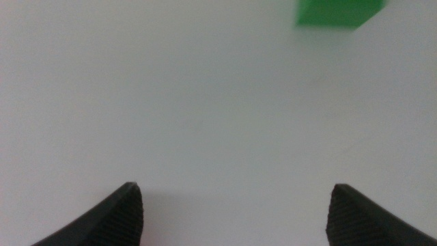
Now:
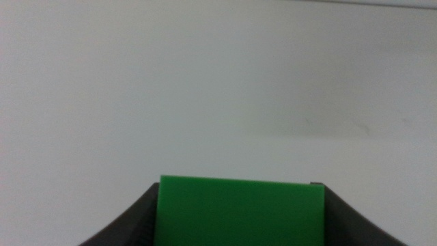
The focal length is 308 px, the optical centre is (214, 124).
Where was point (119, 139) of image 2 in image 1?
[228, 15]
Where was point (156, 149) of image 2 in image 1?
[259, 23]
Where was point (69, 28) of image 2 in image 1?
out of view
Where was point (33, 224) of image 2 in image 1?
[164, 82]
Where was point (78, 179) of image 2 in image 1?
[197, 47]
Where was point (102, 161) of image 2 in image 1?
[216, 33]
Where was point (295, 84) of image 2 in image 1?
out of view
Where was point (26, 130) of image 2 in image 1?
[156, 9]
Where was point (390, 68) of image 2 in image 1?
out of view
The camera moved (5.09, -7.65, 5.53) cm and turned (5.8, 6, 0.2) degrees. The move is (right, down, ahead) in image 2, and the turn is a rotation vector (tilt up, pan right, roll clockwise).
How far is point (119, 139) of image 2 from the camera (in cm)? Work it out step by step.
Match in image 1: (228, 15)
Lens distortion: small
With the camera's turn undone = (228, 15) rotated by (-5.8, -6, -0.2) degrees = (195, 49)
Shift in y = 49 - 139 = -90 px
Pixels from centre = 49 - 124 = -75 px
Depth = (focal length * move down - pixels from centre * move ahead) / shift = (308 * (-7.65) - (-75) * 5.53) / (-90) = (-2356.2 - (-414.75)) / (-90) = -1941.45 / (-90) = 21.6 cm
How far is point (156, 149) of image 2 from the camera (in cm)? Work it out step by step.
Match in image 1: (259, 23)
Lens distortion: small
With the camera's turn undone = (259, 23) rotated by (-5.8, -6, -0.2) degrees = (225, 57)
Shift in y = 57 - 149 = -92 px
Pixels from centre = 57 - 124 = -67 px
Depth = (focal length * move down - pixels from centre * move ahead) / shift = (308 * (-7.65) - (-67) * 5.53) / (-92) = (-2356.2 - (-370.51)) / (-92) = -1985.69 / (-92) = 21.6 cm
